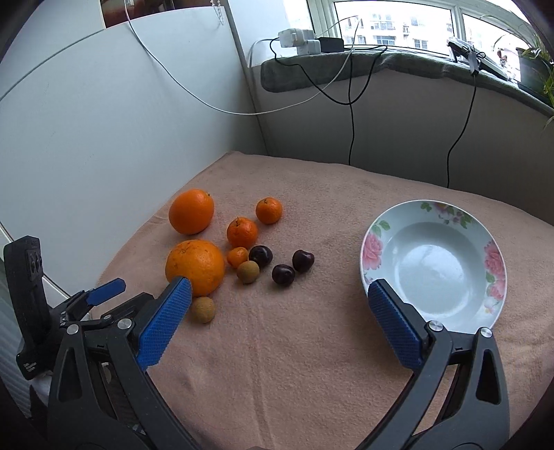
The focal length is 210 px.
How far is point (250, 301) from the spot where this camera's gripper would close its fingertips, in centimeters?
10.7

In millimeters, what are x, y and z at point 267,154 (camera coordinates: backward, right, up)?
(-633, -33, 196)

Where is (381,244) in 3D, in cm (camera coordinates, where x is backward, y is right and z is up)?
(-20.7, 10.9, -2.8)

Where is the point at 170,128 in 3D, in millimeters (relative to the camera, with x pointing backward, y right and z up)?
(-352, -210, 175)

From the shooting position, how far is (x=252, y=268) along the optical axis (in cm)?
22.8

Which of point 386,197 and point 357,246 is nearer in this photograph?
point 357,246

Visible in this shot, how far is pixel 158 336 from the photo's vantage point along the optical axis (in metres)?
0.067

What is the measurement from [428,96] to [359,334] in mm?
415

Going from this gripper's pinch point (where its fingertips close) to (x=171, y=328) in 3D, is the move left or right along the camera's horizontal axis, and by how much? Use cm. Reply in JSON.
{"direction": "left", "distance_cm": 4.9}

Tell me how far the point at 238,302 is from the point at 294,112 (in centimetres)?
44.6

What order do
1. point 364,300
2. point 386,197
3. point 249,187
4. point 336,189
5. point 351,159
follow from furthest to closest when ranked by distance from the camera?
point 351,159 > point 249,187 > point 336,189 > point 386,197 > point 364,300

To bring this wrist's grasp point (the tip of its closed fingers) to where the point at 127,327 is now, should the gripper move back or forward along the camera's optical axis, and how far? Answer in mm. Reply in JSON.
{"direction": "back", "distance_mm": 71}

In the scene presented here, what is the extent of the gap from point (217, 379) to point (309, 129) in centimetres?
51.7

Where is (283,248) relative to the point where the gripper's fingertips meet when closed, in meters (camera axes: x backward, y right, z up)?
(-0.133, 0.005, 0.000)

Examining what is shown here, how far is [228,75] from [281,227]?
40.3cm

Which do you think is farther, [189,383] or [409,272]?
[409,272]

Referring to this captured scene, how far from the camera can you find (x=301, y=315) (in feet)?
0.634

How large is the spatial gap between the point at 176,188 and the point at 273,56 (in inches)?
16.75

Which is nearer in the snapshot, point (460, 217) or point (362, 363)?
point (362, 363)

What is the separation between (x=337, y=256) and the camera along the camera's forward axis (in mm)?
235

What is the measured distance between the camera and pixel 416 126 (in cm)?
33.3

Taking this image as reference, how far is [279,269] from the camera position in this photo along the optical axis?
21.9cm

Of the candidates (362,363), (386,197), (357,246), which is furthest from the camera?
(386,197)

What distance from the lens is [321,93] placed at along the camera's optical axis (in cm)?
40.6

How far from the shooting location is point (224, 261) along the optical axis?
264 millimetres

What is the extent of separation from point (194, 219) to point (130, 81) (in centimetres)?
27.8

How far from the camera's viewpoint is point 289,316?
0.195 metres
